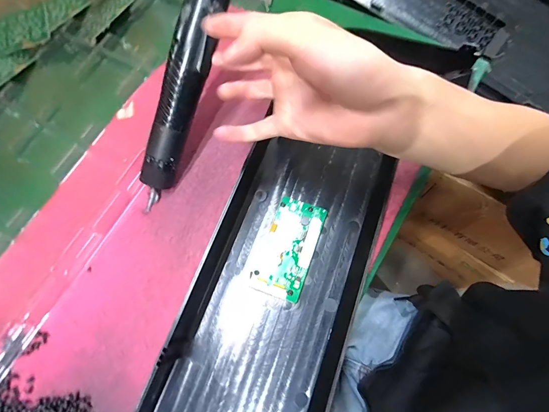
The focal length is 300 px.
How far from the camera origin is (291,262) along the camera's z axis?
283 millimetres

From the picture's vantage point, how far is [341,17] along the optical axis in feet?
1.325

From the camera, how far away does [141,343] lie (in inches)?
11.02

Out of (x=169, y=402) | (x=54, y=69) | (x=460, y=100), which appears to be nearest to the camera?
(x=460, y=100)

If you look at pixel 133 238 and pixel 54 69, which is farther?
pixel 54 69

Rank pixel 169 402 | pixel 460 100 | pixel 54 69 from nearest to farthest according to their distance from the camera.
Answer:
pixel 460 100 → pixel 169 402 → pixel 54 69

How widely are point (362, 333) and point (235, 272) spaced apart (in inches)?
9.27

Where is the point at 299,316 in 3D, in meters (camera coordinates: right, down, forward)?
(0.023, 0.102, 0.274)

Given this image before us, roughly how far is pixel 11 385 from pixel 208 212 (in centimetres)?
23.5

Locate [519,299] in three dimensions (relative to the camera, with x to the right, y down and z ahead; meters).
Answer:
(0.229, 0.088, 0.271)

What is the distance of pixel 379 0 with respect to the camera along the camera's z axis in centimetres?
44.1

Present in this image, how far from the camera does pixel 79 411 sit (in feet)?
0.865

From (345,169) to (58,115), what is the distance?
1.161ft

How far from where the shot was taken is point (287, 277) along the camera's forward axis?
279mm

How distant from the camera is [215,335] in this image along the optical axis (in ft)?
0.912

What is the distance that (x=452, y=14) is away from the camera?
413 millimetres

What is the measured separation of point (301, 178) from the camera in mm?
320

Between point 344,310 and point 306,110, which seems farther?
point 344,310

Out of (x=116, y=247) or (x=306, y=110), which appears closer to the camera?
(x=306, y=110)

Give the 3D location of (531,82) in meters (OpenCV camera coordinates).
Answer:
(0.353, -0.169, 0.403)

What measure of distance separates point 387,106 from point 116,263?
29.0 cm

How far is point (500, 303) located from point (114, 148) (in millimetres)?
443

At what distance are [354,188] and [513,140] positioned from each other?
136 millimetres
